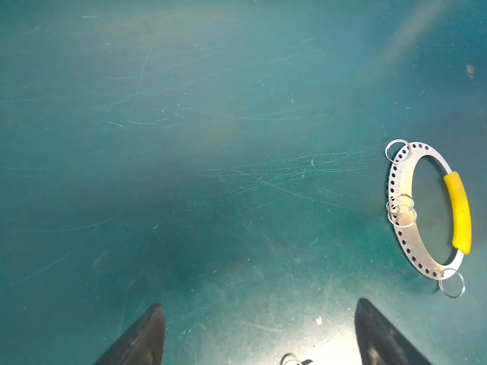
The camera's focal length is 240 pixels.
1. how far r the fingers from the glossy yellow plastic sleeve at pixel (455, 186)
26.6 cm from the fingertips.
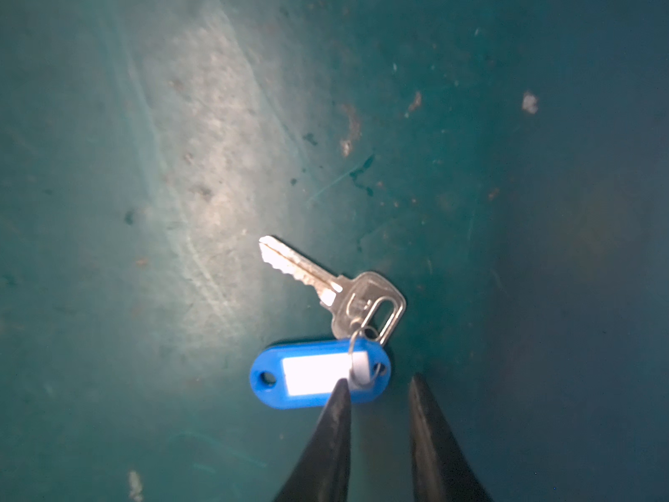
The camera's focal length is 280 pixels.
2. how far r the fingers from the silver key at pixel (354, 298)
2.9 cm from the fingertips.
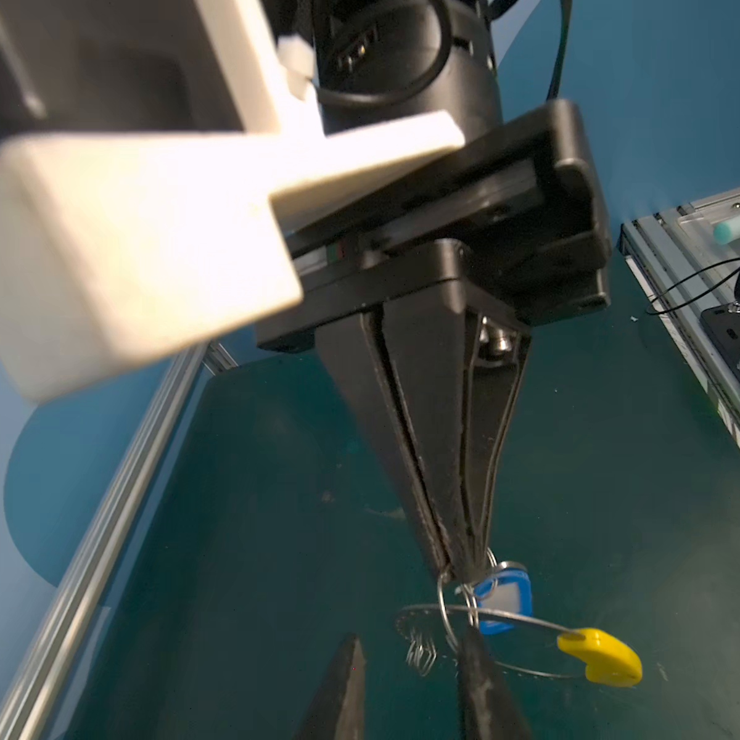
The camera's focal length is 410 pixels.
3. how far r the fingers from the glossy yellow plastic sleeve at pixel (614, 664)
7.0 cm from the fingertips.
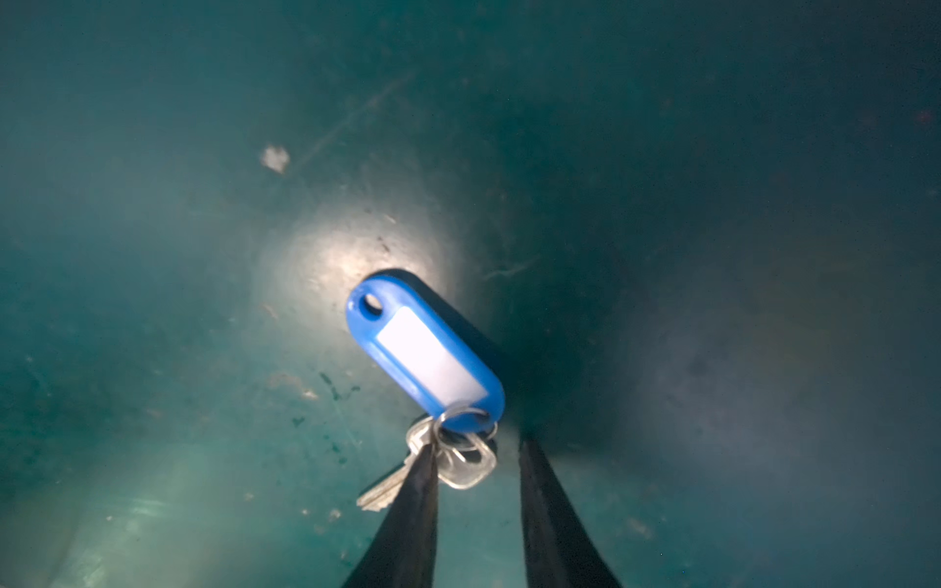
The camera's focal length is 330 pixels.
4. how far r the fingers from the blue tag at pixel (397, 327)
4.2 cm from the fingertips.
